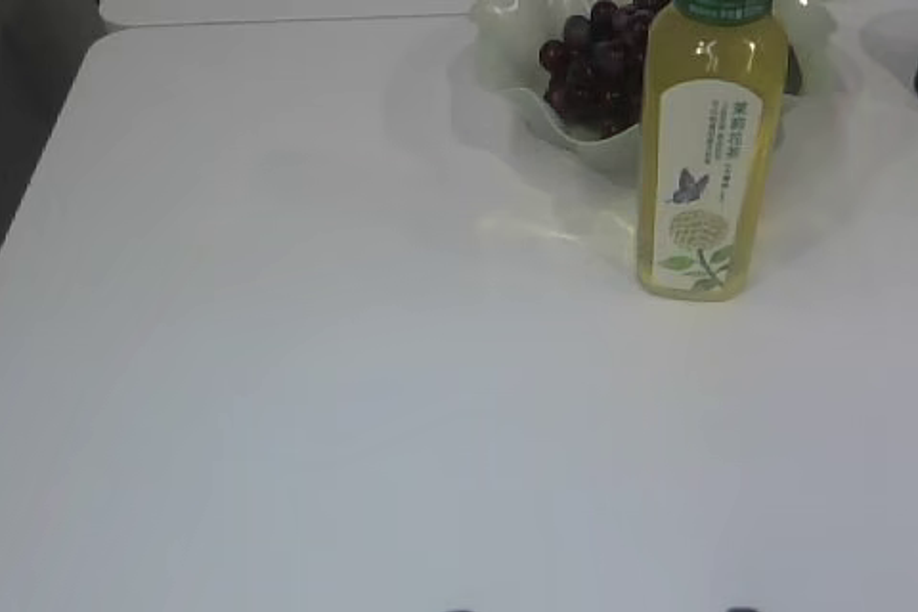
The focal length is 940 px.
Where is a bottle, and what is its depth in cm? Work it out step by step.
Location: (720, 52)
Edge pixels: (644, 144), (770, 152)
Apparent span = sqrt((770 - 644)^2 + (152 - 144)^2) = 126 px
True span: about 5.7 cm
Depth = focal length * true span / apparent span = 940 * 5.7 / 126 = 42.5 cm
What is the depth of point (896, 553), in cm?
40.2
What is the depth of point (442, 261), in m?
0.52
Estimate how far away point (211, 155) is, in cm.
57.2
